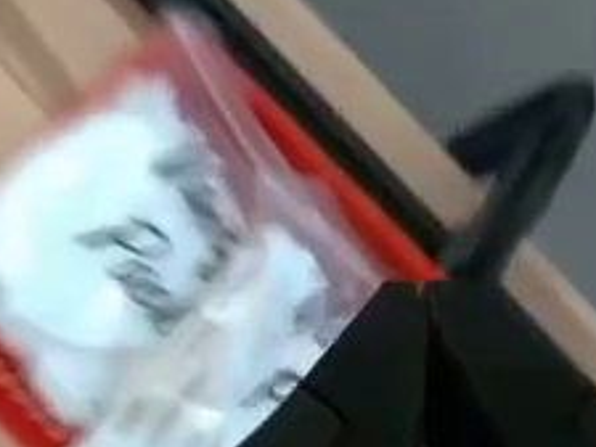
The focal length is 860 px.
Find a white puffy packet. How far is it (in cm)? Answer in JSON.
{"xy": [154, 260], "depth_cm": 23.4}
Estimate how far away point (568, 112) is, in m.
0.298
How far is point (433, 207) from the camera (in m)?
0.321
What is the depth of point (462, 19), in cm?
123.0
